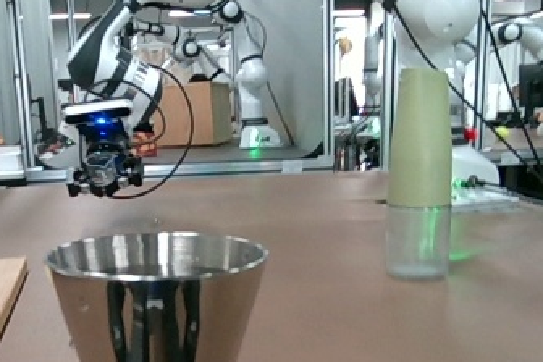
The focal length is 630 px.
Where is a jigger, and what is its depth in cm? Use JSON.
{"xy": [155, 304], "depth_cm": 11.2}
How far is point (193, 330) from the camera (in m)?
0.116
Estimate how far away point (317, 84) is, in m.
2.554
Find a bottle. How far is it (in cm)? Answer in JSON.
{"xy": [420, 139], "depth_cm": 68.3}
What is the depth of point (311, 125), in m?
2.682
